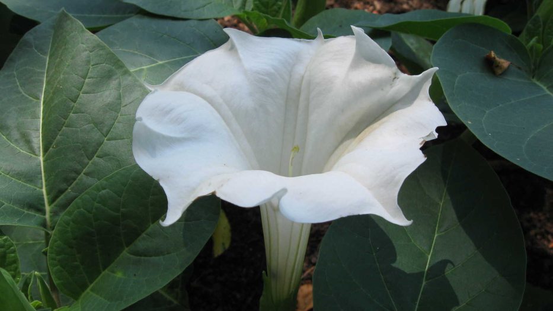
Straight-line distance, the point at (x=285, y=105) to the green leaf near (x=396, y=22): 7.9 cm.
From the viewpoint of this photo, the point at (x=61, y=101) is 35.8 cm away.
Relative to the camera, the point at (x=5, y=207) sits at a depth of 34.6 cm.
The point at (x=5, y=207) and the point at (x=511, y=262) are 21.0 cm apart.
The photo places the green leaf near (x=396, y=22) at a depth of 39.3 cm.
